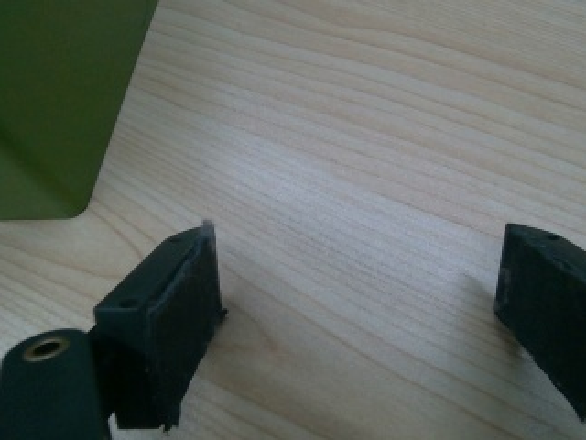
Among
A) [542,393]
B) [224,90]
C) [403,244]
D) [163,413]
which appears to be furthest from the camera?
[224,90]

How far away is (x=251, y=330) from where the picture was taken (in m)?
0.10

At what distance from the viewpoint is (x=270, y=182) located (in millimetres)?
125

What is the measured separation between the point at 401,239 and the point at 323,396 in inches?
1.88

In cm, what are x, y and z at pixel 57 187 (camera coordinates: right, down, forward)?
(-6.4, -0.9, 11.3)

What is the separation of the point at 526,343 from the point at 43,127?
0.13 m

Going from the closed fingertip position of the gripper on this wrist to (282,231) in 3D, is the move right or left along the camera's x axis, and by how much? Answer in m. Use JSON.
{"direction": "left", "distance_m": 0.021}

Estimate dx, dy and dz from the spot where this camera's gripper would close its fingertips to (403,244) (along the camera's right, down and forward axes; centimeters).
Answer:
(1.4, -0.1, 0.1)

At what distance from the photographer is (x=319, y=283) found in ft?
0.35

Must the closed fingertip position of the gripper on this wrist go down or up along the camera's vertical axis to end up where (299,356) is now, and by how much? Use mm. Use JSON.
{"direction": "down", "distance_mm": 25}

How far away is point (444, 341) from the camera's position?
0.10 meters

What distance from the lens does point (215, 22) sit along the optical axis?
6.56 inches

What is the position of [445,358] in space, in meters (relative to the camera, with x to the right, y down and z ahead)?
(0.038, 0.034, 0.096)

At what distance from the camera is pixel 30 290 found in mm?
112

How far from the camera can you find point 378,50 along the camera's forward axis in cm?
15.4

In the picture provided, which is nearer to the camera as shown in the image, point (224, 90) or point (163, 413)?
point (163, 413)

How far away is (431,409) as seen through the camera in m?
0.09

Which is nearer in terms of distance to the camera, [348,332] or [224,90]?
[348,332]

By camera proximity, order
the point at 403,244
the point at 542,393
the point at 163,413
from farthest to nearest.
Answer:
1. the point at 403,244
2. the point at 542,393
3. the point at 163,413

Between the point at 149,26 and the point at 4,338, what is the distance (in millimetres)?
126

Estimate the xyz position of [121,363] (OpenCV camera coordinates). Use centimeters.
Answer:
(-2.6, 2.2, 6.3)

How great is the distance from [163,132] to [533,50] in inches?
5.74

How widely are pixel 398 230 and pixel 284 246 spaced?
0.109 feet

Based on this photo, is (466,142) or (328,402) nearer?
(328,402)

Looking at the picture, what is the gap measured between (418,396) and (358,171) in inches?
2.65

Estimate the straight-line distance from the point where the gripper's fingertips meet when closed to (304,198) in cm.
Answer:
2.3

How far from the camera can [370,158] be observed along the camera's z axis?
128 millimetres
